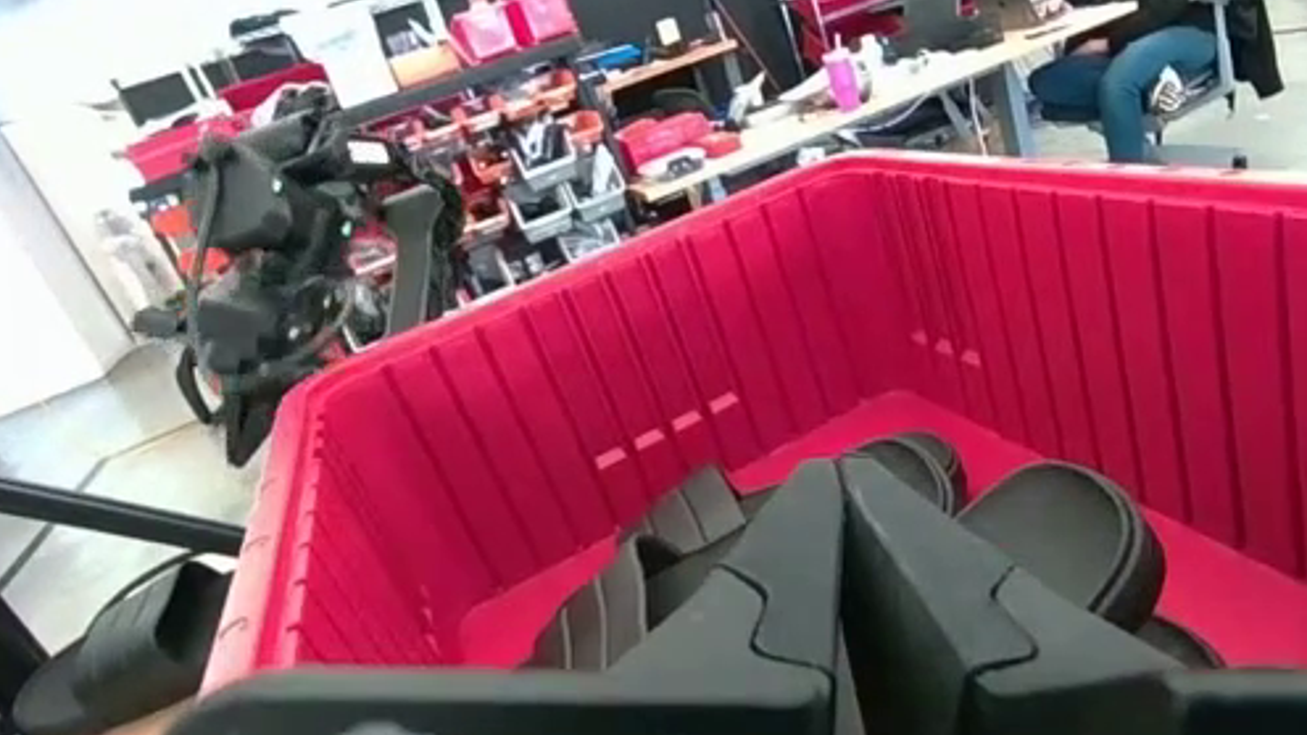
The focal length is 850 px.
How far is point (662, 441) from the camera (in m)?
0.624
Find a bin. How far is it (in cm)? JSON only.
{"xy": [1281, 346], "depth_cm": 35.1}
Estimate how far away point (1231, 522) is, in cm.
41.5
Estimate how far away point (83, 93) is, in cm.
474.8
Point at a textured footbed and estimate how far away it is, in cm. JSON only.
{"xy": [1057, 517], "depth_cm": 30.3}
